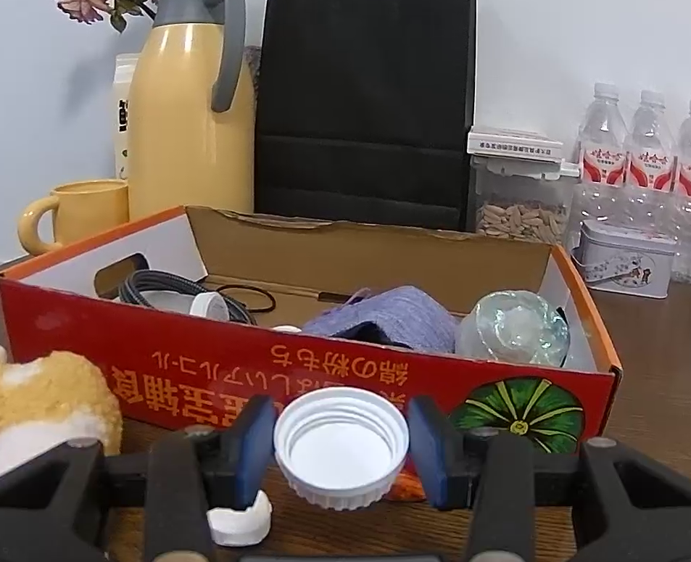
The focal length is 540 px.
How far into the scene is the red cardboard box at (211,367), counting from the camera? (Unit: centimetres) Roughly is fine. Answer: That's 24 cm.
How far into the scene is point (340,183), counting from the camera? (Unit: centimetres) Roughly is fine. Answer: That's 62 cm.
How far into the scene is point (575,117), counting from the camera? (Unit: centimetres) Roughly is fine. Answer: That's 61 cm.
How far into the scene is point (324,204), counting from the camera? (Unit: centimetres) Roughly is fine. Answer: That's 63 cm.
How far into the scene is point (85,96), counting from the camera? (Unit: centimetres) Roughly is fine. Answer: That's 83 cm.
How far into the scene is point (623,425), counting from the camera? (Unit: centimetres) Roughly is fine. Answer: That's 29 cm.
